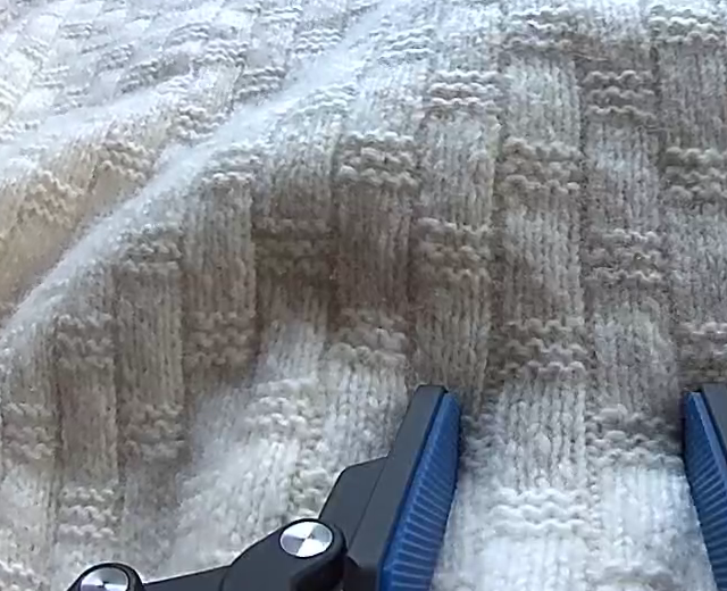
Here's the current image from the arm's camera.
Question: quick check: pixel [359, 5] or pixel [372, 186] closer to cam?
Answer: Pixel [372, 186].

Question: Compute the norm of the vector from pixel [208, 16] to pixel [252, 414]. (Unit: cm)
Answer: 16.8 cm.

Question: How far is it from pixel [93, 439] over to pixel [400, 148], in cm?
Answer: 8.4 cm.

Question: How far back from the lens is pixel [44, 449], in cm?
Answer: 13.0 cm.

